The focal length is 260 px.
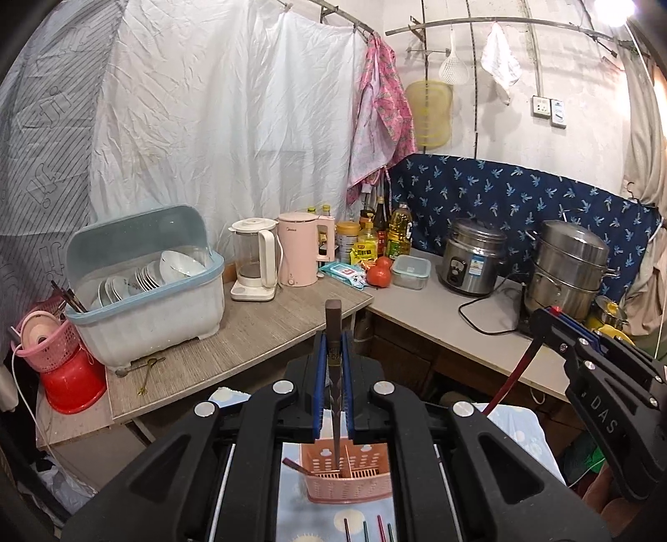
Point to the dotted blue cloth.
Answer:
(311, 515)

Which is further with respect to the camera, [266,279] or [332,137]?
[332,137]

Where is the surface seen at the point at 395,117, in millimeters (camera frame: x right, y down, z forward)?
(290, -721, 1031)

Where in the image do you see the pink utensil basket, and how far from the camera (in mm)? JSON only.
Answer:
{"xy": [348, 473], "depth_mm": 314}

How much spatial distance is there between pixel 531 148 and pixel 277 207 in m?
1.16

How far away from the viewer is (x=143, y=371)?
1.415 feet

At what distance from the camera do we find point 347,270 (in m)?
0.97

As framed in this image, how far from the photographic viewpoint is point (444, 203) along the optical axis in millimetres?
1142

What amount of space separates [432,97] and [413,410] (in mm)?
1457

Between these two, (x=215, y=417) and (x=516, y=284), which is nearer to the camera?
(x=215, y=417)

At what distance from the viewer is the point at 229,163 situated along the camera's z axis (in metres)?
0.71

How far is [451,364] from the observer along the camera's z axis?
74.5 centimetres

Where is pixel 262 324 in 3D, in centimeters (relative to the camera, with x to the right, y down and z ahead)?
(-19.0, 14.4, 65.5)

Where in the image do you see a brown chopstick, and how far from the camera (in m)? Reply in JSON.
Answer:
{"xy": [334, 363], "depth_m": 0.117}

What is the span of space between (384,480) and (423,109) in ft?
4.86

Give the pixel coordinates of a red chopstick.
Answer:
(511, 382)

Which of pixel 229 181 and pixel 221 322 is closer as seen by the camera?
pixel 221 322

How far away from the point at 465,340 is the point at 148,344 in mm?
818

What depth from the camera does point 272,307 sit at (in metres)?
0.74

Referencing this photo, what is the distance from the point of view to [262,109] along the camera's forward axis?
74.6cm

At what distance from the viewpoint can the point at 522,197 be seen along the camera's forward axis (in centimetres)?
84.3
